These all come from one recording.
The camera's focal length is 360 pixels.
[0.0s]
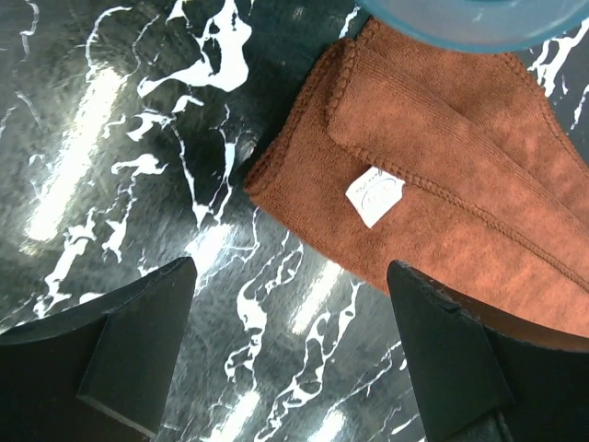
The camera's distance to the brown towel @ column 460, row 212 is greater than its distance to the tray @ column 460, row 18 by 11.6 cm.
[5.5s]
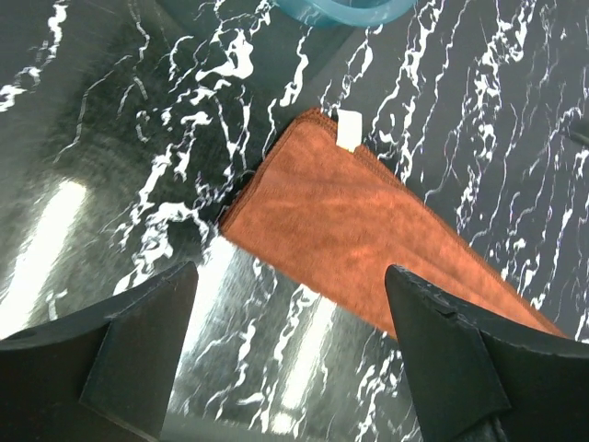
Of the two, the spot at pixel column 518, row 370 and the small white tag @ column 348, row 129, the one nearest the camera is the spot at pixel column 518, row 370.
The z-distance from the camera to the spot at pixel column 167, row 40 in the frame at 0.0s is 15.2 cm.
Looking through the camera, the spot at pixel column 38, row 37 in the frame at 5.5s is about 24.4 cm away.
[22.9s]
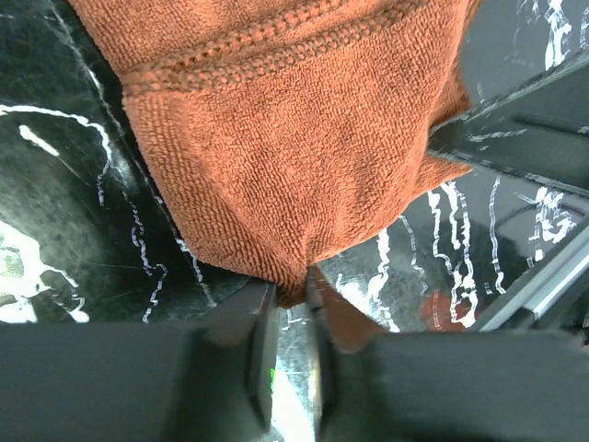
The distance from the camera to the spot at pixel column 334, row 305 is 9.6 cm.
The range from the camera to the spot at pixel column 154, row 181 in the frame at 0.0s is 17.1 cm.
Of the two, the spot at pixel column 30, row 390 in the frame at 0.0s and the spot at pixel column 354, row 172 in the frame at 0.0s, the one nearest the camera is the spot at pixel column 30, row 390 in the frame at 0.0s.
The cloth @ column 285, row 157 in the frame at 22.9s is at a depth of 12.7 cm.
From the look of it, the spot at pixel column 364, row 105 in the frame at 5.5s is 35.2 cm from the camera.
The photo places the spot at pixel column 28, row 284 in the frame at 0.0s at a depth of 17.3 cm.
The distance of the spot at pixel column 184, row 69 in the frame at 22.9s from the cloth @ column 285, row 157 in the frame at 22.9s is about 4.2 cm.
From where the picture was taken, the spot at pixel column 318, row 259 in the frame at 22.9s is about 14.3 cm away.
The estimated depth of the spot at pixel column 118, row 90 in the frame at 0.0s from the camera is 15.4 cm.
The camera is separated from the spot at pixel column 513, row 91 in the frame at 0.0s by 19.7 cm.
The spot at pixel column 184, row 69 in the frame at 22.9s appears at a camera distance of 10.9 cm.
